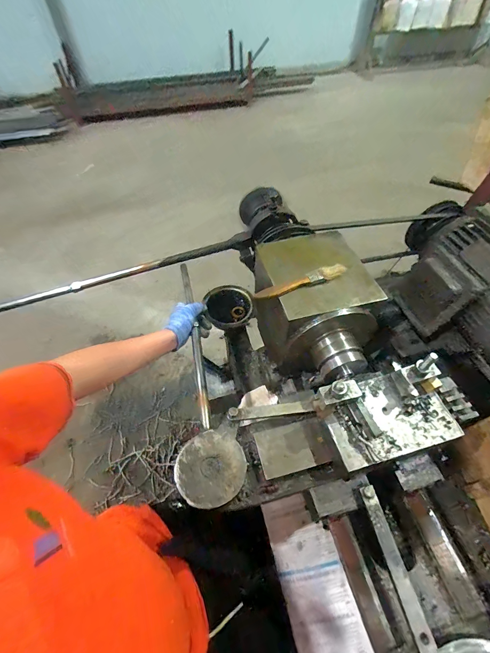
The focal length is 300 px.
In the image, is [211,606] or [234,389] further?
[234,389]

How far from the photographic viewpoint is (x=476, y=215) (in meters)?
0.570

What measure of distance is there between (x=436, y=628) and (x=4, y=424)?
0.540 metres

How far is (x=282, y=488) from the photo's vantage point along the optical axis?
42.6 centimetres

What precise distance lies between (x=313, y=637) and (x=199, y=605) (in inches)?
6.69

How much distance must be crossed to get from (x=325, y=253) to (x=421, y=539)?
45.2 centimetres

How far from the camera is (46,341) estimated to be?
0.690 meters

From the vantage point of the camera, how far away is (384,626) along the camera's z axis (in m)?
0.352

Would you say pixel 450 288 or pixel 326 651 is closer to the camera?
pixel 326 651

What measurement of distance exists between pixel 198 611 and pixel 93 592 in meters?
0.231

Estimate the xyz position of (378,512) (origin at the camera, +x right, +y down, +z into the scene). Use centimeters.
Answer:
(17.8, 24.9, 39.7)

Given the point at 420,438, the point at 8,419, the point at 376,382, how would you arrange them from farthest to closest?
the point at 376,382 > the point at 420,438 > the point at 8,419

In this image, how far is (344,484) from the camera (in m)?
0.431

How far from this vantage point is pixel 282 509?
518 millimetres

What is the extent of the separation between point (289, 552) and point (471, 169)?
97.2 centimetres

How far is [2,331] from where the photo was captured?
637 millimetres

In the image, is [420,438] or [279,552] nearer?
[420,438]

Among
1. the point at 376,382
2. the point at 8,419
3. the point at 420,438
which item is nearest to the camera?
the point at 8,419

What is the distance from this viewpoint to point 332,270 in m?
0.449

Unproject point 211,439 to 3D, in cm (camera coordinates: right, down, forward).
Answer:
(-5.0, 16.9, 44.3)

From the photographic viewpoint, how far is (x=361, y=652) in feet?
1.302

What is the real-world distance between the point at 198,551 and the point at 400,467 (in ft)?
1.357

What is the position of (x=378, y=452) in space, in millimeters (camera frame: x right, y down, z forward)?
(178, 168, 396)
